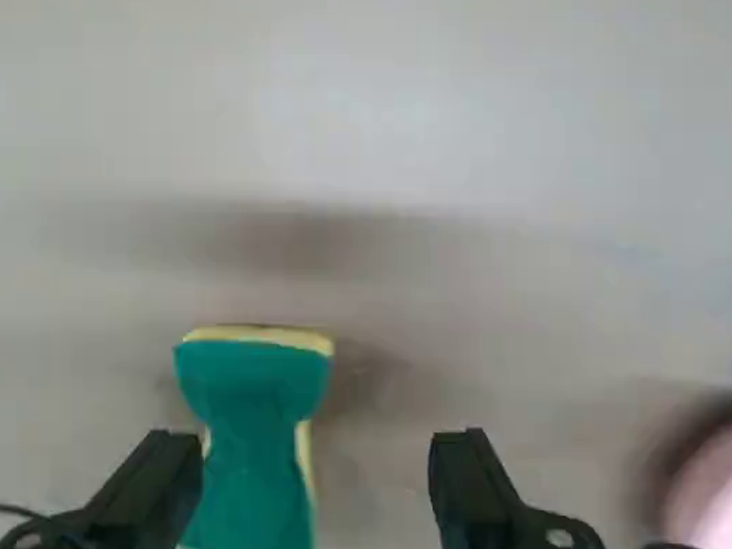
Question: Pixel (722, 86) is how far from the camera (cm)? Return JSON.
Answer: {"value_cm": 23.4}

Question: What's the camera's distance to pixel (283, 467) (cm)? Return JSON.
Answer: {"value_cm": 23.2}

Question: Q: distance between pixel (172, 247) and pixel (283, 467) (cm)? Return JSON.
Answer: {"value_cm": 11.0}

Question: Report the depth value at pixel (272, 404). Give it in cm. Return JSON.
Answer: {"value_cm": 22.5}

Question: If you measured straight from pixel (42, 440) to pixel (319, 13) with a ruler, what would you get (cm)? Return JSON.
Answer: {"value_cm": 24.0}

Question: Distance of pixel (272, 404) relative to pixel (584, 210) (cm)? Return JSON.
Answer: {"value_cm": 16.2}

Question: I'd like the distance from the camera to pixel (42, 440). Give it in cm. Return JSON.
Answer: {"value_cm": 25.8}

